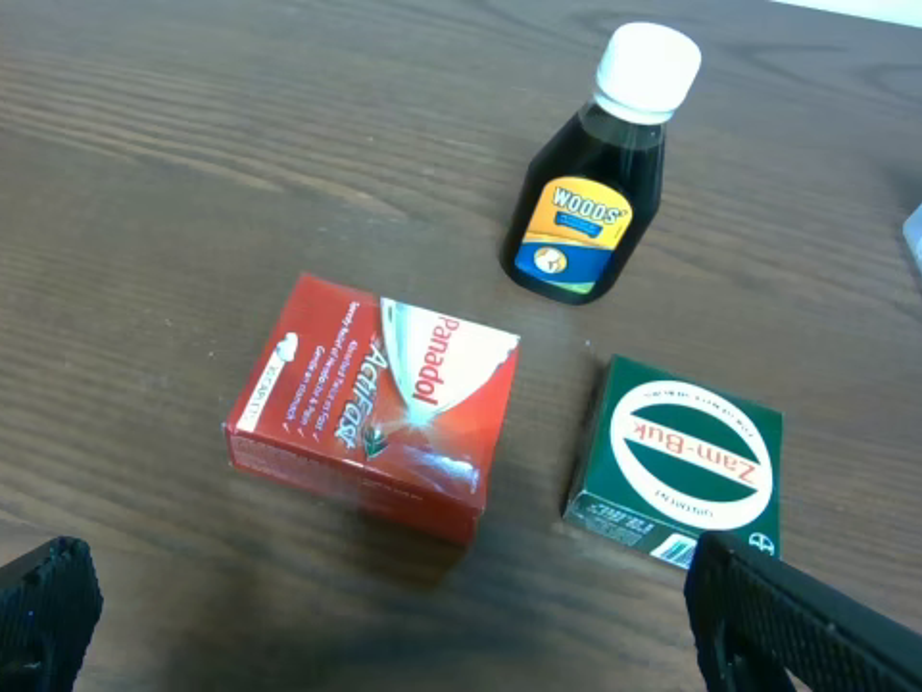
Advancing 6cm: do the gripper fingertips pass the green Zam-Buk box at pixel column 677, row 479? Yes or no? No
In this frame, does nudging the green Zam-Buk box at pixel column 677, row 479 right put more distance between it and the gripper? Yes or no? Yes
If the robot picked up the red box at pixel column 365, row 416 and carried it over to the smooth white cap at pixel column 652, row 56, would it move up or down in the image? up
